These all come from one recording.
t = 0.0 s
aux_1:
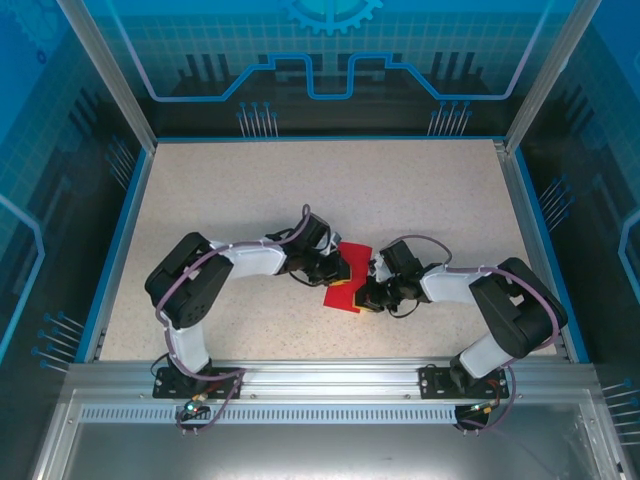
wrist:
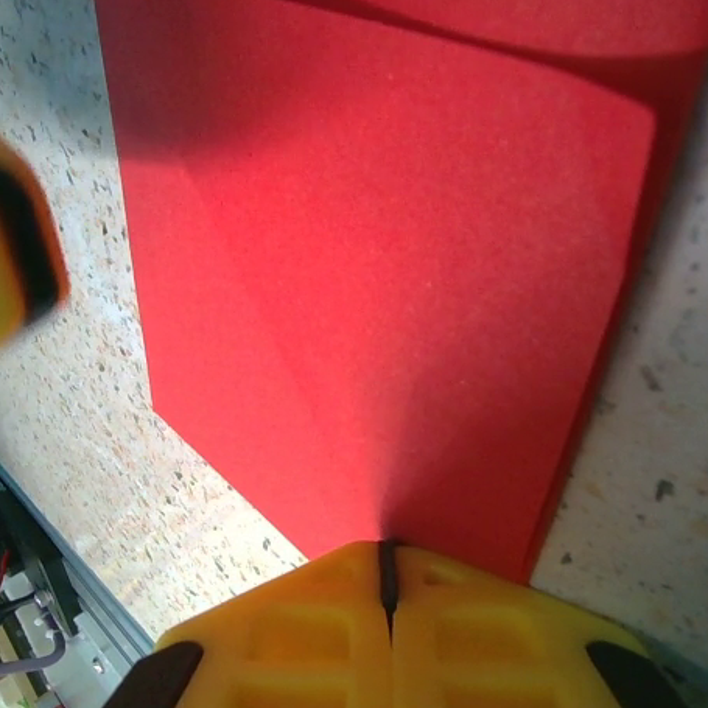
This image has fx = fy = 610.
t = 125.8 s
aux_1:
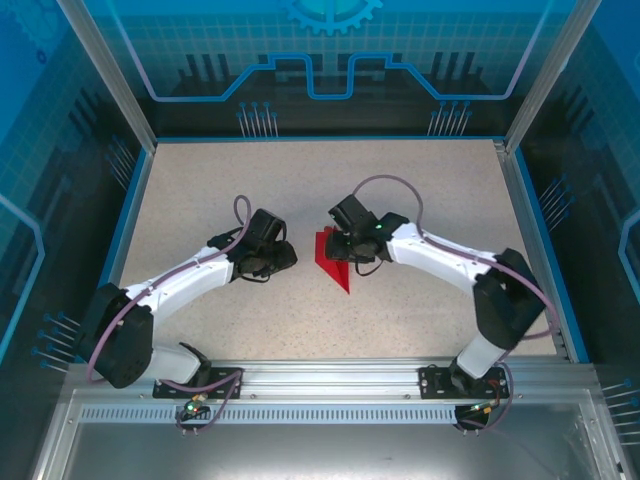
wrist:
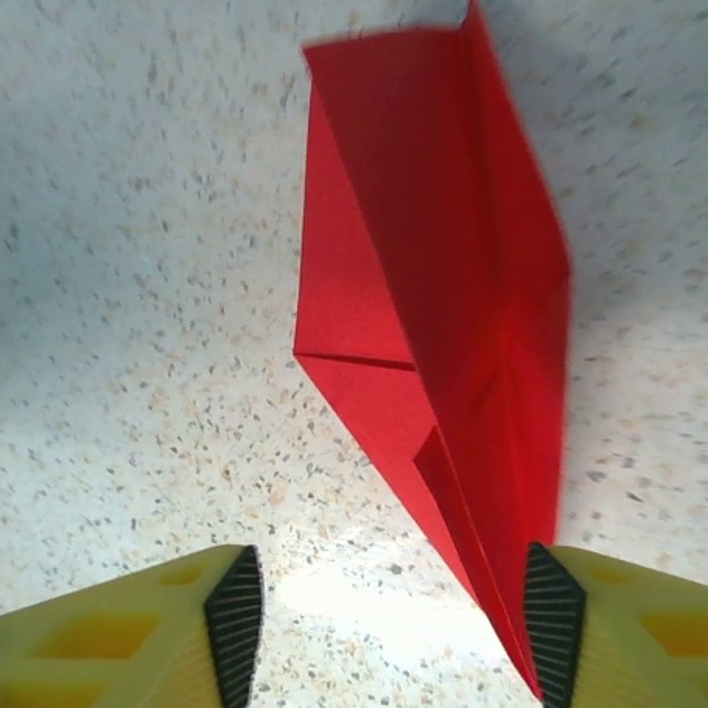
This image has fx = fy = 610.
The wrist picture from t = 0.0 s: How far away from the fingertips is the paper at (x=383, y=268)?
4.9 centimetres
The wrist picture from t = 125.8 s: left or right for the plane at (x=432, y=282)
right
